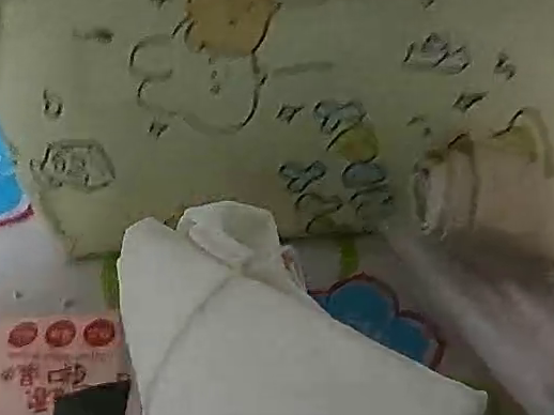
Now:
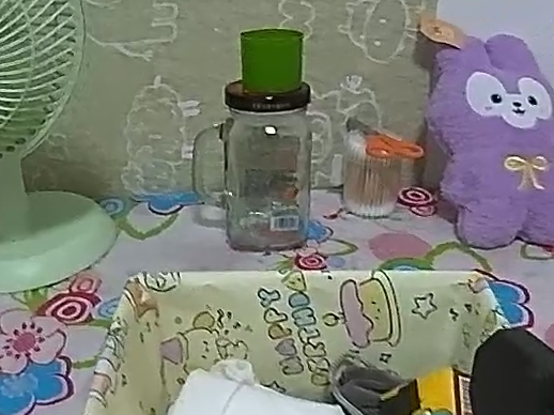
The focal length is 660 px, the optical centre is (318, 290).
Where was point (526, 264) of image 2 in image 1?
out of view
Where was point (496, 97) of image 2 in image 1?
out of view
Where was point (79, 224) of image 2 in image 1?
out of view
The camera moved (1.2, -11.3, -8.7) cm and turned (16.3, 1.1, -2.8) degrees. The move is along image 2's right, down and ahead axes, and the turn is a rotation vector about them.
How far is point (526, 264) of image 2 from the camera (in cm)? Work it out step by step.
Match in image 1: out of view, so can't triangulate
Depth by eye: about 57.4 cm
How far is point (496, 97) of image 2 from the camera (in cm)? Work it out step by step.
Match in image 1: out of view, so can't triangulate
Depth by eye: about 59.1 cm
